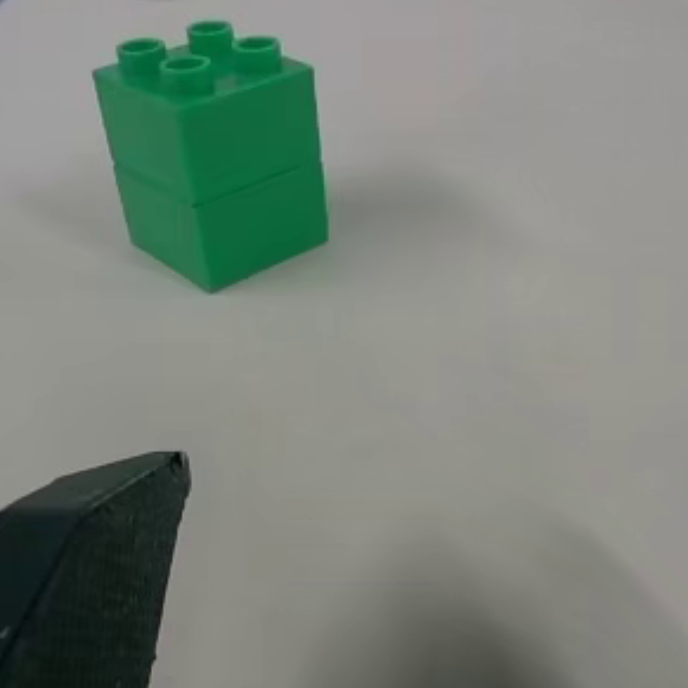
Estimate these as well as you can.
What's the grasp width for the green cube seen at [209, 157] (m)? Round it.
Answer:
I'd say 0.05 metres.
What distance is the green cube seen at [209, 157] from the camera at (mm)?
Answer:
199 millimetres, roughly.
